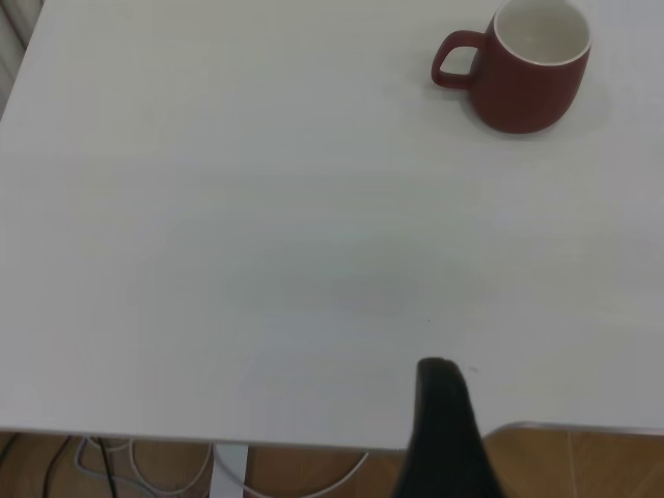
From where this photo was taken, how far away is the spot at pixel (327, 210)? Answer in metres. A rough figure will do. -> Approx. 0.52 m.
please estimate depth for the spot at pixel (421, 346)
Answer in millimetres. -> Approx. 464 mm.
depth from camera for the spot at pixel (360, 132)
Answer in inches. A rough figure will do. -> Approx. 22 in.
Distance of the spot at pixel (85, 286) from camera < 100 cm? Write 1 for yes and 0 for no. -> 1
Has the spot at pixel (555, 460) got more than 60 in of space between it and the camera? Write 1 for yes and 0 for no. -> 0
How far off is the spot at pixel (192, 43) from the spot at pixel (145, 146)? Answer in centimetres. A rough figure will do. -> Approx. 12 cm.
